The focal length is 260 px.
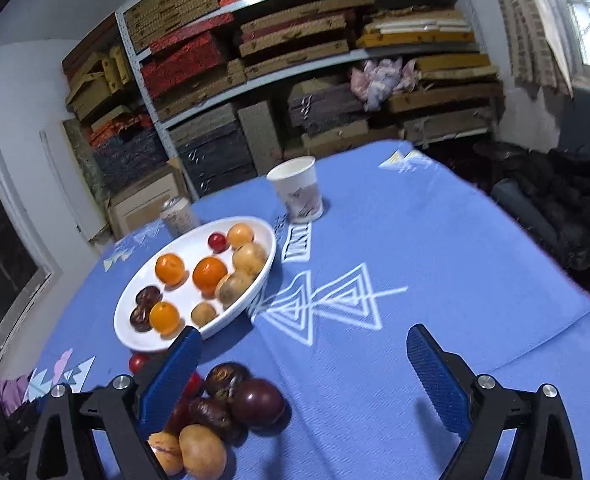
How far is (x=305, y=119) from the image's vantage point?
1.237 m

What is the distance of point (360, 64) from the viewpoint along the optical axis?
3.624 ft

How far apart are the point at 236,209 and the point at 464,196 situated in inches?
16.37

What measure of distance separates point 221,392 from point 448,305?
0.673ft

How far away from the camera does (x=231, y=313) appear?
0.232 m

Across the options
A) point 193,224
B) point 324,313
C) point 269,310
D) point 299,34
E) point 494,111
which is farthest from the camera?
point 494,111

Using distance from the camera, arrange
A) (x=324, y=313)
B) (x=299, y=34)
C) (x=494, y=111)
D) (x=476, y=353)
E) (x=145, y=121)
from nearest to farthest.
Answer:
(x=476, y=353) < (x=324, y=313) < (x=299, y=34) < (x=494, y=111) < (x=145, y=121)

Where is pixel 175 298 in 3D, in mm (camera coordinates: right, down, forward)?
(-168, 80, 330)

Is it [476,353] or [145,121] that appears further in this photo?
[145,121]

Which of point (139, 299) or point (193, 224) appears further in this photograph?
point (193, 224)

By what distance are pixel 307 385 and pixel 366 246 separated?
0.178 meters

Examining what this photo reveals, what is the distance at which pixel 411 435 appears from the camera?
119 millimetres

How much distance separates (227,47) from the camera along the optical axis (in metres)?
1.070

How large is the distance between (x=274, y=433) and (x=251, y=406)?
1.38 inches

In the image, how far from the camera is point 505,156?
37.39 inches

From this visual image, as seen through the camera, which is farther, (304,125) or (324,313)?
(304,125)

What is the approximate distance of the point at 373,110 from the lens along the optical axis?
1115mm

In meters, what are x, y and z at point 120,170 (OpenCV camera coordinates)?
(-1.160, -0.478, 1.405)

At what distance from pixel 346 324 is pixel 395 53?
1380 mm

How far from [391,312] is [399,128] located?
4.201 ft

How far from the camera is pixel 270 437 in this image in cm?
15.2

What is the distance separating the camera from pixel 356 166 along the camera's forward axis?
1.660 ft

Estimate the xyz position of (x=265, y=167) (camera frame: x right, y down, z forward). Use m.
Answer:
(-0.168, -0.403, 1.412)
